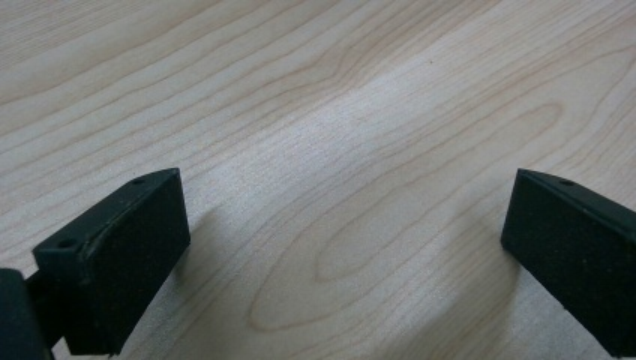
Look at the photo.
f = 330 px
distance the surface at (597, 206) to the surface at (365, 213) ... 5 centimetres
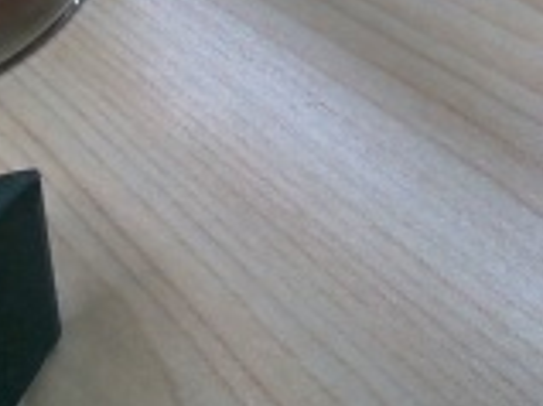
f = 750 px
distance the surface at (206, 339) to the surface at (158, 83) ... 4 centimetres
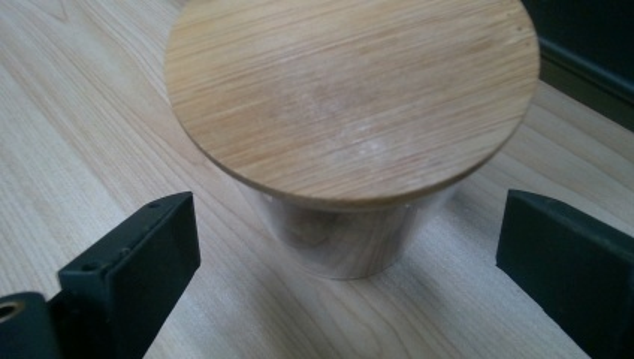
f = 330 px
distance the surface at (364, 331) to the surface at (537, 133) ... 11 centimetres
